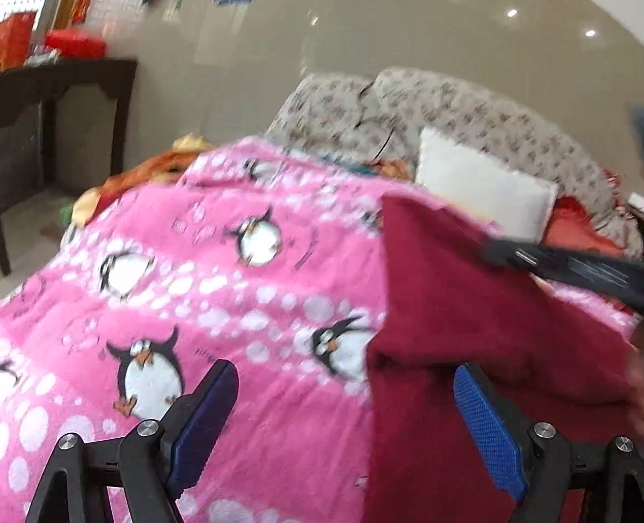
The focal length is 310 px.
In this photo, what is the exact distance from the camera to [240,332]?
0.174 m

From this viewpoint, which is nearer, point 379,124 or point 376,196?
point 376,196

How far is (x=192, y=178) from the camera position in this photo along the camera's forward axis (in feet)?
1.211

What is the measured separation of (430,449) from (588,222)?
100.3 cm

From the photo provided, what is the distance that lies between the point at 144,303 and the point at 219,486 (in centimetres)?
12.7

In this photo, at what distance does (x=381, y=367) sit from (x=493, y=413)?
3.78 inches

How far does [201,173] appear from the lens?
1.225ft

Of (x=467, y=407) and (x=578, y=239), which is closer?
(x=467, y=407)

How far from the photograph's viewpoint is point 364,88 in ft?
2.579

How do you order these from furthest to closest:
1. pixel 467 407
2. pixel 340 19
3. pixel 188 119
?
pixel 188 119
pixel 340 19
pixel 467 407

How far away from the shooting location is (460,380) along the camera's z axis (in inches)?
4.02

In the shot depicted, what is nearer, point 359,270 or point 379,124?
point 359,270

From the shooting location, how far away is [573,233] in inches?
26.62

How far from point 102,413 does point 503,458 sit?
0.152 m

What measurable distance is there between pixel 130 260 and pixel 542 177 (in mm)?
964

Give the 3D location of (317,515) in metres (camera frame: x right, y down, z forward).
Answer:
(-0.004, 0.109, 0.103)

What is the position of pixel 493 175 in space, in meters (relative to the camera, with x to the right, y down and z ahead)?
(0.420, -0.222, 0.676)

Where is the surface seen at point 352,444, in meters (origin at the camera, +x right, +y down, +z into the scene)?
(0.014, 0.091, 0.137)

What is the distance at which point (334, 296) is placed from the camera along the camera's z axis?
0.650 ft

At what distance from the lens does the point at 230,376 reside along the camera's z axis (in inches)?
4.10

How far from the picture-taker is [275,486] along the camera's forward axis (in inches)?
4.29

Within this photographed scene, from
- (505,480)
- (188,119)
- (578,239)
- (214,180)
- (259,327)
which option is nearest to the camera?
(505,480)

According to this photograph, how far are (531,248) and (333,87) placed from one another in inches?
31.36
